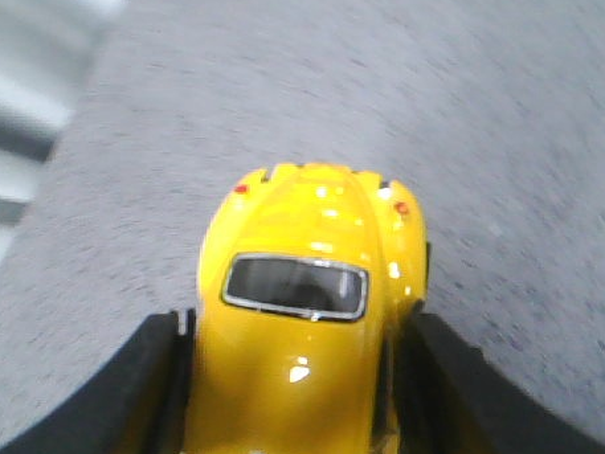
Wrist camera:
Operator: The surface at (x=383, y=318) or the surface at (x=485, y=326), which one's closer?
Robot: surface at (x=383, y=318)
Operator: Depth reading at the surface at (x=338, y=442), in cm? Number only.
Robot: 11.0
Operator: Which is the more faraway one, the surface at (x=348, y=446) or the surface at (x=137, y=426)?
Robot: surface at (x=348, y=446)
